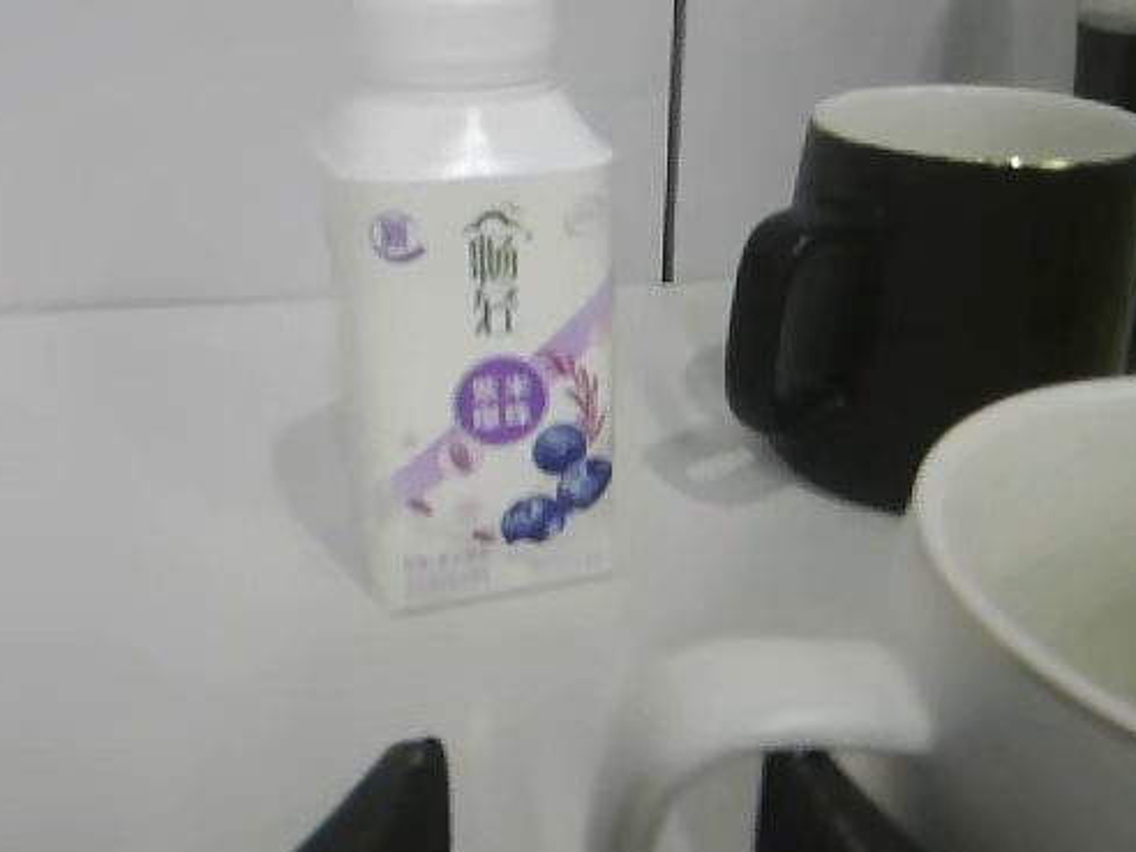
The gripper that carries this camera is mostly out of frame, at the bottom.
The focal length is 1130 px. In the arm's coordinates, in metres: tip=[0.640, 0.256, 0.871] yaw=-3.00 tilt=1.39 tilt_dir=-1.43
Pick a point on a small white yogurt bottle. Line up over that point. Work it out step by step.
Small white yogurt bottle: pixel (479, 347)
Spot straight below the gripper: below the image
Error right in the image ≈ -0.023 m
Error up in the image ≈ 0.118 m
Image right, in the arm's axes = (cos(yaw), sin(yaw)) = (cos(-3.00), sin(-3.00)) = (-0.990, -0.141)
Image up, in the arm's axes = (-sin(yaw), cos(yaw)) = (0.141, -0.990)
Move = error right × image right + error up × image up = -0.023 × (-0.990, -0.141) + 0.118 × (0.141, -0.990) = (0.039, -0.114) m
Goal = tip + move = (0.640, 0.256) + (0.039, -0.114) = (0.679, 0.142) m
Length of the move = √(0.039² + (-0.114)²) = 0.120 m
Lined up before moving (within 0.02 m)? 0.120 ≥ 0.02, so no
